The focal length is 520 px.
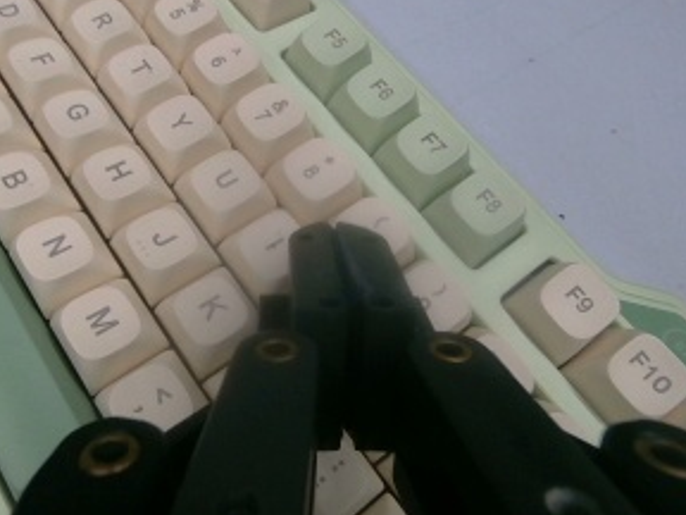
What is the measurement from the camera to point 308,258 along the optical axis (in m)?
0.087

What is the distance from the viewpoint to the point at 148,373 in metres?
0.093

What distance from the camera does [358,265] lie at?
84mm

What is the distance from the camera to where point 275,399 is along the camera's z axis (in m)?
0.062

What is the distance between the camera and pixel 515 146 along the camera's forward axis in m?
0.188

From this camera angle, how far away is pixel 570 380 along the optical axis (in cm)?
11.6

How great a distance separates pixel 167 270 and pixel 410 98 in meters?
0.071

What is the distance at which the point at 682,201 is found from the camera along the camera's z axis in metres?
0.196

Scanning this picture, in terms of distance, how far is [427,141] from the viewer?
12.5 cm

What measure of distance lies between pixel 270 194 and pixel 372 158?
30 mm

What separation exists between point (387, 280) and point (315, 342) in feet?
0.049

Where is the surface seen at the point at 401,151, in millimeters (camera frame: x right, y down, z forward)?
(13, -25, 124)

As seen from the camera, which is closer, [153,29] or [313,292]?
[313,292]

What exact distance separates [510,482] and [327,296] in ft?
0.117

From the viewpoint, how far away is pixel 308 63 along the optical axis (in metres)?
0.133

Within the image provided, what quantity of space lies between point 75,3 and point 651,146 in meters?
0.202

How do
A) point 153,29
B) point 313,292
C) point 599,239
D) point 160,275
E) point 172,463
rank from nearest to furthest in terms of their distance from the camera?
point 172,463 → point 313,292 → point 160,275 → point 153,29 → point 599,239

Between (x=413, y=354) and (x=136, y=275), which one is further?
(x=136, y=275)

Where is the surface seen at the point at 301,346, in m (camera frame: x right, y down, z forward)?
(-0.006, 0.012, 0.071)

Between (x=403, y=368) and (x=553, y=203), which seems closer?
(x=403, y=368)

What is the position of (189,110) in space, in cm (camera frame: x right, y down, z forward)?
(-3.7, -3.5, 11.9)

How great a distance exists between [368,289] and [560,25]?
201mm

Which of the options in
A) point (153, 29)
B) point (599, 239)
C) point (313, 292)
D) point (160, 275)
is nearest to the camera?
point (313, 292)
